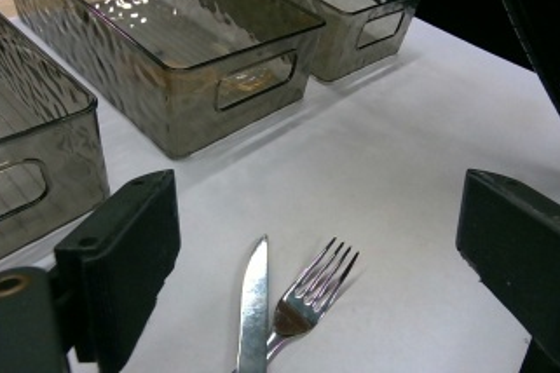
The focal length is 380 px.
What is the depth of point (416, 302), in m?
0.230
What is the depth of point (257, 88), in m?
0.305
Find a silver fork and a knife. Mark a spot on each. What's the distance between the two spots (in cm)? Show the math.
Silver fork: at (306, 302), depth: about 21.5 cm
Knife: at (255, 290), depth: about 21.4 cm
Offset across the image: about 3.0 cm
Depth offset = 21.5 - 21.4 = 0.1 cm
Straight-line distance = sqrt(offset across the image^2 + depth offset^2) = sqrt(3.0^2 + 0.1^2) = 3.0 cm
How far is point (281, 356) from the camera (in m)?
0.193
